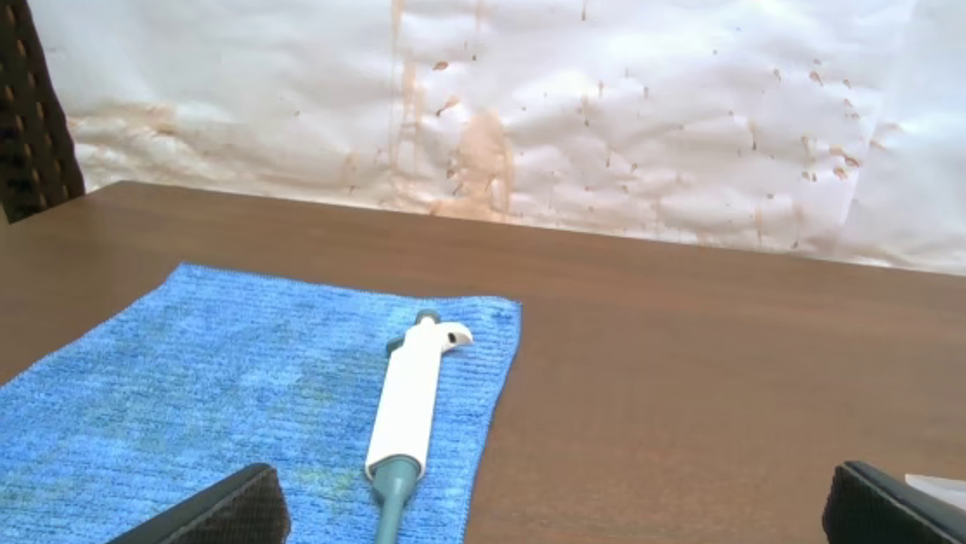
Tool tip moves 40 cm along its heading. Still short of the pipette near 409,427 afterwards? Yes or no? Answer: no
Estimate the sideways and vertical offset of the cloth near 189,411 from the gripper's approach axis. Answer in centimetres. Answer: 22.5 cm left / 14.0 cm down
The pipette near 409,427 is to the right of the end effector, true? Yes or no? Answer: no
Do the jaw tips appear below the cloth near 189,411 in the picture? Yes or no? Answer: yes
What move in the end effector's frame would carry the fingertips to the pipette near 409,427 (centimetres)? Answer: 8.7 cm left / 13.7 cm down / 17.5 cm forward
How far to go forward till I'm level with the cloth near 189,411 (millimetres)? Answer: 182 mm
